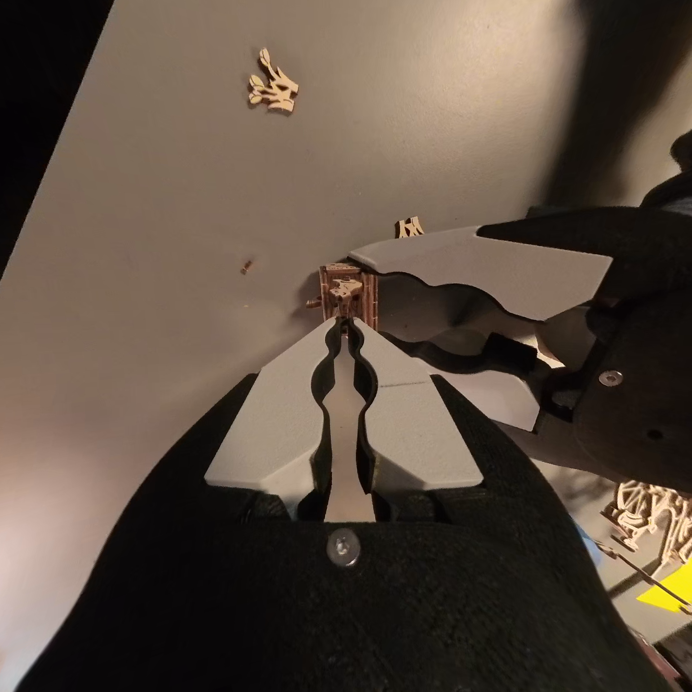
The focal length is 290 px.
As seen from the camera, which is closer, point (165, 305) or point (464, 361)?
point (464, 361)

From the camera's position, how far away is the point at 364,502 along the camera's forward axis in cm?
23.1

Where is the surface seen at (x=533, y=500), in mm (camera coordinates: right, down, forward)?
(39, 32, 61)

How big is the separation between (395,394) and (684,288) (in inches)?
3.34

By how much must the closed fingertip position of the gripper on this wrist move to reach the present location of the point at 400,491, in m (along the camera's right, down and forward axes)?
(0.013, 0.048, -0.085)

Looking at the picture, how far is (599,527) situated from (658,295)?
30.4 cm

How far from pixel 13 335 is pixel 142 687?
201mm

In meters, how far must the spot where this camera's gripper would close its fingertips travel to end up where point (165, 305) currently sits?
0.099

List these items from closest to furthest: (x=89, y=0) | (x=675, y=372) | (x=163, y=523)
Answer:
(x=163, y=523)
(x=675, y=372)
(x=89, y=0)

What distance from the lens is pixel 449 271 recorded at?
115 mm

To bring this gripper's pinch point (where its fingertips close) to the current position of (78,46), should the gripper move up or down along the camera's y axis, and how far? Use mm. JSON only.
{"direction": "up", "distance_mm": 108}

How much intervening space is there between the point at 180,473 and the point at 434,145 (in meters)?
0.170

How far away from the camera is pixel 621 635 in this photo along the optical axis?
0.043 meters

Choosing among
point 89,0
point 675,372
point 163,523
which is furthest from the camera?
point 89,0

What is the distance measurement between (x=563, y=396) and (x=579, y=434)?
0.015m

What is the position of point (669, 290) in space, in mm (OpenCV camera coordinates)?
(93, -16, 83)

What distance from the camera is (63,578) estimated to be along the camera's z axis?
0.228 meters

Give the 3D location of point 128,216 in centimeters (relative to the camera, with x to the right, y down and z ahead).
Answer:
(-10.6, -6.3, 14.1)

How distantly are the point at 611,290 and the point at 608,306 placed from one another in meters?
0.013

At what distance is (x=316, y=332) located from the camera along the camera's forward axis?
0.119m

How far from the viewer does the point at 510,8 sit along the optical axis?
0.413ft

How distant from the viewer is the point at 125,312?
0.158 metres

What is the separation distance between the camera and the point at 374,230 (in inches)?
6.11

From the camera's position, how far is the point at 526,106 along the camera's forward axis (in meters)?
0.141

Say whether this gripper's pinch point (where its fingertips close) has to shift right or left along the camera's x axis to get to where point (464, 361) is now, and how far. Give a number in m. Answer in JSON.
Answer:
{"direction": "right", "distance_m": 0.057}

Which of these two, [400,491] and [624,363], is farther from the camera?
[624,363]

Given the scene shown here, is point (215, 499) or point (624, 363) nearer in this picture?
point (215, 499)
